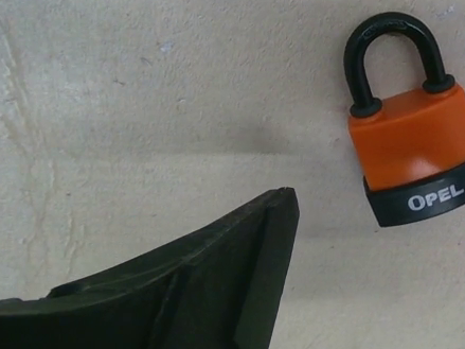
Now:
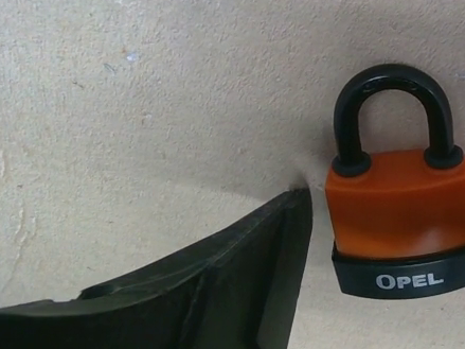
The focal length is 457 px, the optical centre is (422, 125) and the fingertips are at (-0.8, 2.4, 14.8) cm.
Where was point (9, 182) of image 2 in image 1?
[58, 193]
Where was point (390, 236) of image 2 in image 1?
[409, 160]
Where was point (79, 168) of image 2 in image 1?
[123, 164]
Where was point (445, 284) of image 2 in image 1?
out of view
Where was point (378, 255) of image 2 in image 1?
[403, 180]
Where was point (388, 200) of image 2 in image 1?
[403, 126]
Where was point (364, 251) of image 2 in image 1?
[391, 181]
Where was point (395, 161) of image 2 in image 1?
[400, 99]
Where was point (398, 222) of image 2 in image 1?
[413, 146]
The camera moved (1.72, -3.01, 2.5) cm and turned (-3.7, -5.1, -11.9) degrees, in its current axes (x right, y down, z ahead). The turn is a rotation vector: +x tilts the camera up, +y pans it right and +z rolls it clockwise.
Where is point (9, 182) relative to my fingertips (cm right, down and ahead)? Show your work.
Same point in image 1: (58, 193)
Lens distortion: small
With the camera's turn undone = (58, 193) rotated by (3.7, 5.1, 11.9) degrees = (118, 93)
Shift in x = 118 − 9 = 109 px
Pixels from centre = 118 − 422 = -304 px
Depth = (focal length × move right − pixels from centre × move ahead) ÷ shift = (457 × 1.72 − (-304) × 2.5) ÷ 109 = (786.04 − (-760)) ÷ 109 = 1546.04 ÷ 109 = 14.2 cm
Right of the camera ≈ -13.0 cm
Down from the camera ≈ 1.8 cm
Offset = (right, down, depth) − fingertips = (-13.0, 1.8, 14.2) − (-0.8, 2.4, 14.8) = (-12.2, -0.6, -0.6) cm
Is that point where the fingertips would close? no
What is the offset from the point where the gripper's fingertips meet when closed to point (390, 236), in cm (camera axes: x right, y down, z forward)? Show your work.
Same point in image 1: (409, 160)
Lens distortion: small
With the camera's turn undone = (409, 160) rotated by (3.7, 5.1, 11.9) degrees = (446, 131)
Shift in y = 131 − 236 = -105 px
Pixels from centre = 131 − 125 = 6 px
Depth = (focal length × move down − pixels from centre × move ahead) ÷ shift = (457 × (-3.01) − 6 × 2.5) ÷ (-105) = (-1375.57 − 15) ÷ (-105) = -1390.57 ÷ (-105) = 13.2 cm
Right of the camera = (x − centre x) × depth ÷ focal length = (390 − 422) × 13.2 ÷ 457 = -0.9 cm
Down from the camera = (y − centre y) × depth ÷ focal length = (236 − 125) × 13.2 ÷ 457 = 3.2 cm
Offset = (right, down, depth) − fingertips = (-0.9, 3.2, 13.2) − (-0.8, 2.4, 14.8) = (-0.1, 0.8, -1.6) cm
Is that point where the fingertips would close? yes
